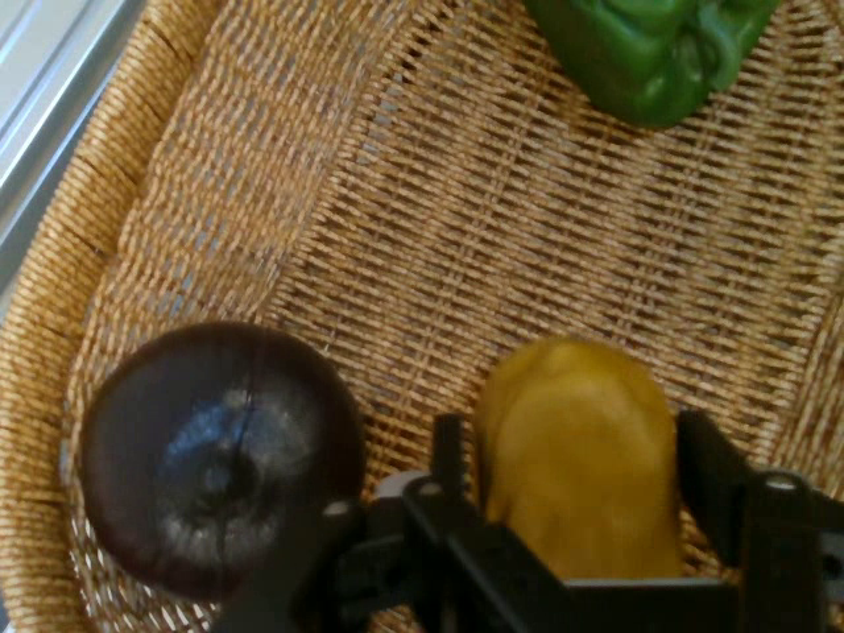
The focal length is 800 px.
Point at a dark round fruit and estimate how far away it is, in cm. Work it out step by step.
Position in the image: (218, 455)
Edge pixels: (98, 540), (325, 362)
Span in the image = √((325 − 98)² + (540 − 362)²) = 288 px
Actual span ≈ 7.6 cm
Depth = focal length × actual span / span in the image = 800 × 7.6 / 288 = 21.1 cm
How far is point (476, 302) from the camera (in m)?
0.266
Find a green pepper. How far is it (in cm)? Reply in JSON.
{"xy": [648, 46], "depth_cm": 22.9}
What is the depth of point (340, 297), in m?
0.274
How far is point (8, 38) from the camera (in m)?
0.365
